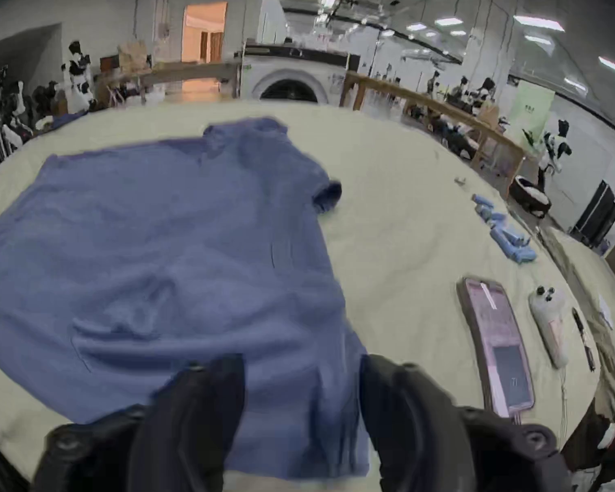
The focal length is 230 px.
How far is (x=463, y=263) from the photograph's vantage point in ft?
0.872

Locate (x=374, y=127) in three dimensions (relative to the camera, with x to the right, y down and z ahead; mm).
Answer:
(220, -385, 673)

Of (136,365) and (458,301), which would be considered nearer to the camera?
(136,365)

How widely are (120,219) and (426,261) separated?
368 mm

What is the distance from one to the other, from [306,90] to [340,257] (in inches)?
51.59

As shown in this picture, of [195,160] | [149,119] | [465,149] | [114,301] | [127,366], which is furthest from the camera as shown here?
[465,149]

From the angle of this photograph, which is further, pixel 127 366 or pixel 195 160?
pixel 195 160

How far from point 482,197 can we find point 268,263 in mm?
552

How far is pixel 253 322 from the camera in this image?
0.450 ft

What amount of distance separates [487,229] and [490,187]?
0.330 meters

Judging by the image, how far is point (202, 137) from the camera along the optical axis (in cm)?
34.5

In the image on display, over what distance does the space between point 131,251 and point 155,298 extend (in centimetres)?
7.5

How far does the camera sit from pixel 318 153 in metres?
0.415

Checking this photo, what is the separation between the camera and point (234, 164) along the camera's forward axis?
12.70 inches

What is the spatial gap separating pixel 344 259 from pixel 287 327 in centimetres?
11.5

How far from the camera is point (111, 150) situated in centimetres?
32.7

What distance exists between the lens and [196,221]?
23.0 centimetres

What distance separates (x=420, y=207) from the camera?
13.57 inches

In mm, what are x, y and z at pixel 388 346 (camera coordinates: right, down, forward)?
(68, 82, 171)

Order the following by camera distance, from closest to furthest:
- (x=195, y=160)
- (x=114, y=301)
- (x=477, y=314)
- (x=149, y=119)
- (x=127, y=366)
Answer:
(x=127, y=366), (x=114, y=301), (x=477, y=314), (x=195, y=160), (x=149, y=119)

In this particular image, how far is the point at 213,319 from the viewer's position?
13.5cm

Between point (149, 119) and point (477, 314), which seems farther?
point (149, 119)

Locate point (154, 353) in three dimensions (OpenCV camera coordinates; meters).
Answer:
(-0.094, 0.065, 0.111)
